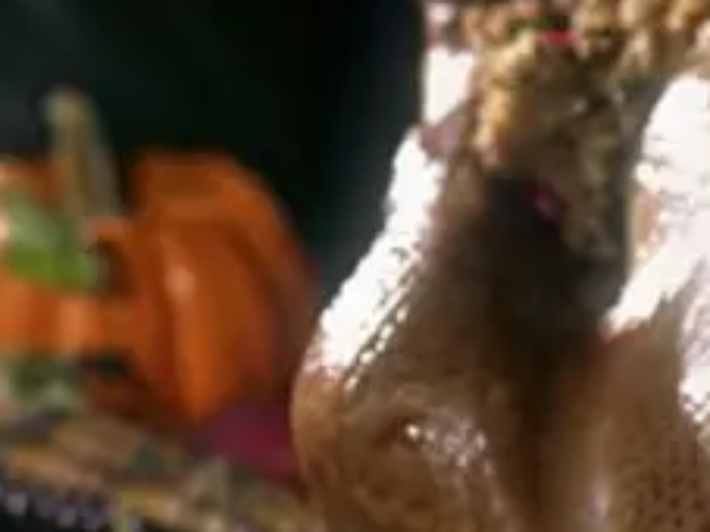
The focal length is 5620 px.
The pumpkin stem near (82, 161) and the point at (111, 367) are 0.10 metres apart.
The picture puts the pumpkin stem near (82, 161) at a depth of 1.72 metres.
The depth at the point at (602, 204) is 1.24 metres.
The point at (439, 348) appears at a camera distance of 1.19 metres.
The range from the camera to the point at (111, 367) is 1.64 metres.
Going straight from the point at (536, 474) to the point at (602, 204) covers 0.08 metres.
